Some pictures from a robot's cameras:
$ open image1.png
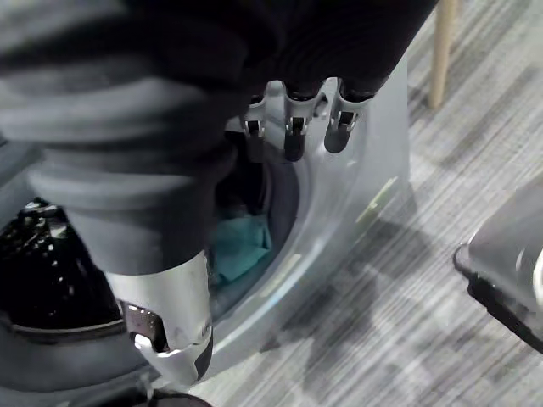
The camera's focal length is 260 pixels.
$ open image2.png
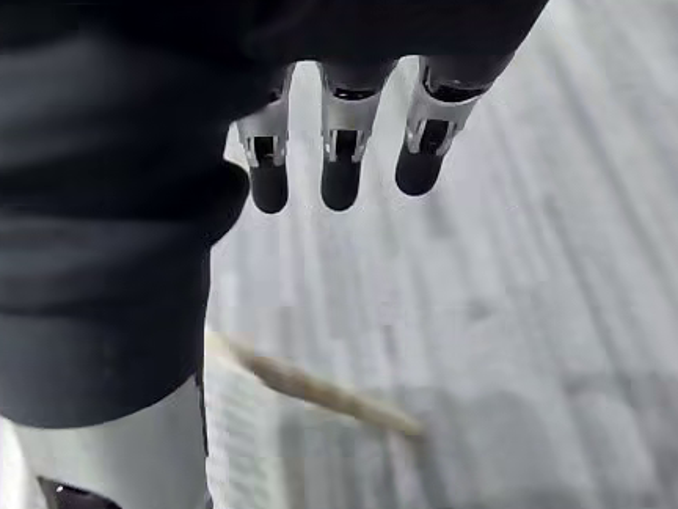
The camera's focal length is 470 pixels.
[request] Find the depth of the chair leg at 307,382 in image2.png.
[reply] The estimated depth of the chair leg at 307,382 in image2.png from the camera is 30.8 centimeters.
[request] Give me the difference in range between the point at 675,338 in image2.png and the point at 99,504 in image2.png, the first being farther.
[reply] The difference in camera distance, the point at 675,338 in image2.png minus the point at 99,504 in image2.png, is 44.4 centimeters.
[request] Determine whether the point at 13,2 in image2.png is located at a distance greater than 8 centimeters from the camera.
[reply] no
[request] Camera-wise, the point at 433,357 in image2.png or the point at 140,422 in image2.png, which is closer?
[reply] Out of the point at 433,357 in image2.png and the point at 140,422 in image2.png, closest to the camera is the point at 140,422 in image2.png.
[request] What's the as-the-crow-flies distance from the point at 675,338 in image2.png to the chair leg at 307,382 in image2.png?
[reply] A string stretched from the point at 675,338 in image2.png to the chair leg at 307,382 in image2.png would measure 41.0 centimeters.
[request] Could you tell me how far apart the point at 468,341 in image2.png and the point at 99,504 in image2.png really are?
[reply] Taking depth into account, the point at 468,341 in image2.png and the point at 99,504 in image2.png are 55.9 centimeters apart.
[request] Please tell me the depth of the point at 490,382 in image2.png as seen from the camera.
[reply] The point at 490,382 in image2.png appears at a camera distance of 55.0 centimeters.
